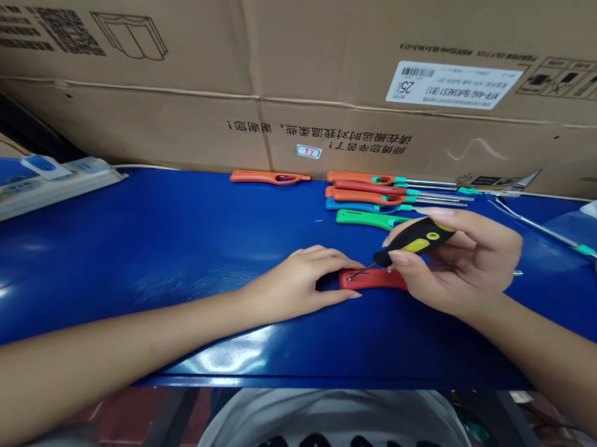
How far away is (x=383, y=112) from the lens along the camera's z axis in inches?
10.30

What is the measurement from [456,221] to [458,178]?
0.38m

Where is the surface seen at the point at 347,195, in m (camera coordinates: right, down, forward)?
(0.083, -0.061, 0.324)

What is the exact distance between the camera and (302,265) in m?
0.21

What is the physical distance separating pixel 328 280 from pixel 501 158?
400mm

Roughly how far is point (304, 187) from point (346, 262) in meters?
0.23

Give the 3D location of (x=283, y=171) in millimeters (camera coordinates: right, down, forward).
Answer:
(-27, -138, 404)

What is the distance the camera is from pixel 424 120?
0.26 metres

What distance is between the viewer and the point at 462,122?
0.840ft

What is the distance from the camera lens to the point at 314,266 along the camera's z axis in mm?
206

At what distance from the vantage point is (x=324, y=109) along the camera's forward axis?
27.0 cm

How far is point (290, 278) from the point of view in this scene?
0.662 ft

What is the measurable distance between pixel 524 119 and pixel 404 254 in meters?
0.34

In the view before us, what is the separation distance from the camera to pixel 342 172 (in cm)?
37.2

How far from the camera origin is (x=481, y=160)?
0.32 meters

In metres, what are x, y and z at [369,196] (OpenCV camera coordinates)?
(0.123, -0.062, 0.329)
